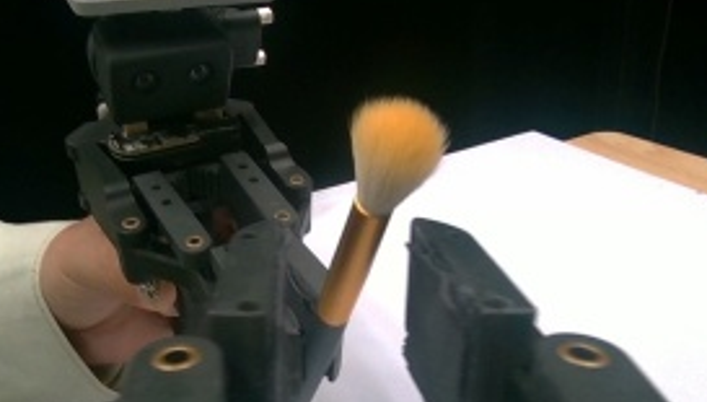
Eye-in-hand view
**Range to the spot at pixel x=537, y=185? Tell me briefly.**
From where the picture was taken, the spot at pixel x=537, y=185 is about 0.524 meters away.

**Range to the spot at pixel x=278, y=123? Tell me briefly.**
From where the picture was taken, the spot at pixel x=278, y=123 is about 0.985 meters away.

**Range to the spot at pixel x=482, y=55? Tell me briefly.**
From where the picture was taken, the spot at pixel x=482, y=55 is about 1.166 meters away.

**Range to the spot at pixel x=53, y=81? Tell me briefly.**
From where the picture was taken, the spot at pixel x=53, y=81 is about 0.804 meters away.

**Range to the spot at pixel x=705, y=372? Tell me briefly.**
From where the picture was taken, the spot at pixel x=705, y=372 is about 0.302 meters away.

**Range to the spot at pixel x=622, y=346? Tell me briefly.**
From where the picture was taken, the spot at pixel x=622, y=346 is about 0.325 meters away.

